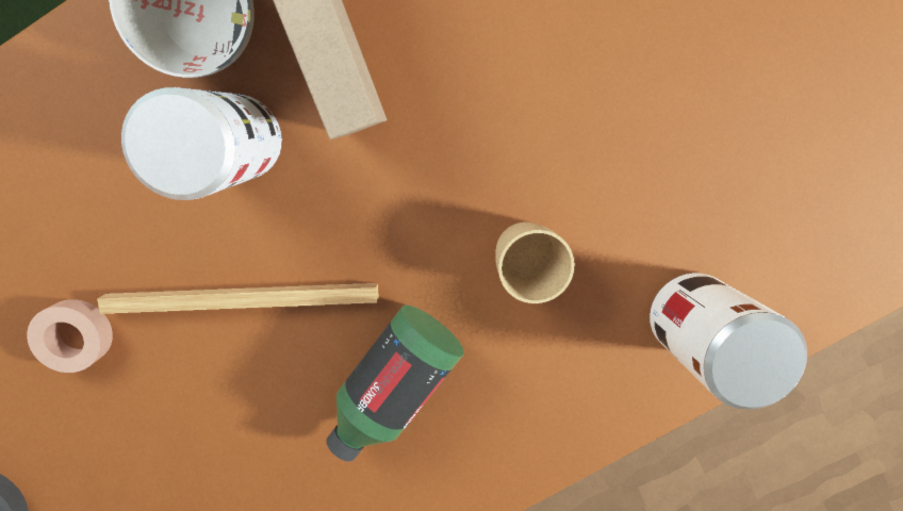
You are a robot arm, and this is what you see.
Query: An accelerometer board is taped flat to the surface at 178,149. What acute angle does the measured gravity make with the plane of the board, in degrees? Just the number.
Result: 90
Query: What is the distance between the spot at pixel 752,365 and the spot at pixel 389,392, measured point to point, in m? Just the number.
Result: 0.264
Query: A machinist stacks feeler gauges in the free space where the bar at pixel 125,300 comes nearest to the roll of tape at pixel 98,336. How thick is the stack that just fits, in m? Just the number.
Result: 0.007
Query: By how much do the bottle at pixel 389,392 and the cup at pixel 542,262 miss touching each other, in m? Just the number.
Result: 0.065
